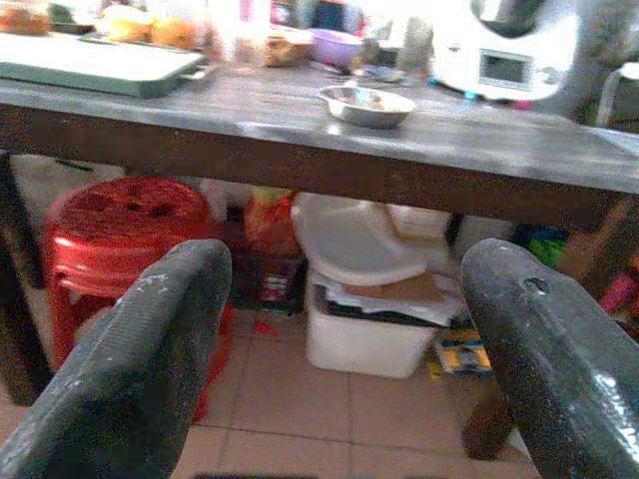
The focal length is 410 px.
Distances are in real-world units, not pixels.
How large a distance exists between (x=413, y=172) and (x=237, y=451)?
754 millimetres

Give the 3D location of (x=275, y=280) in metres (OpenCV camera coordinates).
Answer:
(-0.150, 0.126, 1.245)

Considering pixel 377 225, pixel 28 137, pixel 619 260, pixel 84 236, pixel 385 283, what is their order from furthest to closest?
1. pixel 377 225
2. pixel 385 283
3. pixel 84 236
4. pixel 619 260
5. pixel 28 137

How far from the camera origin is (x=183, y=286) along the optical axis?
0.073 m

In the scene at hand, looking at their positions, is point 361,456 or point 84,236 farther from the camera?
point 361,456

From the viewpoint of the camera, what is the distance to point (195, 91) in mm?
617

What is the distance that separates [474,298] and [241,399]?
103.4cm

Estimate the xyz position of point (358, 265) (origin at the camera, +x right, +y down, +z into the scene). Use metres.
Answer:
(0.090, 0.066, 1.032)

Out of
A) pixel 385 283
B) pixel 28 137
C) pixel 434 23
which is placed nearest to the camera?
pixel 28 137

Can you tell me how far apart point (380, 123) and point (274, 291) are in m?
0.814

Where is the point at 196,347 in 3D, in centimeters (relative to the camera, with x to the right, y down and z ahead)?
(-2.4, 2.0, 7.6)

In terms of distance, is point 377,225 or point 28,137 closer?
point 28,137

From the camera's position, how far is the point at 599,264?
62.8 centimetres

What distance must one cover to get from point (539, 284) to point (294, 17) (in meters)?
1.139

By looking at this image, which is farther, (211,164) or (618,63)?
(618,63)

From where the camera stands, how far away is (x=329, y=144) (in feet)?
1.694

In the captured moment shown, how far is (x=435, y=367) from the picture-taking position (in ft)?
3.840

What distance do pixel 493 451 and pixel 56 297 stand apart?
1.001m

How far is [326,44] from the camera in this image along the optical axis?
36.03 inches

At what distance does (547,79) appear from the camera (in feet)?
2.802

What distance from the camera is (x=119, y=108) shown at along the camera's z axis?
20.10 inches

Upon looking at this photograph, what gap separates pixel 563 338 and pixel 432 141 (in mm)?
533

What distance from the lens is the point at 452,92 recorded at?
908 millimetres
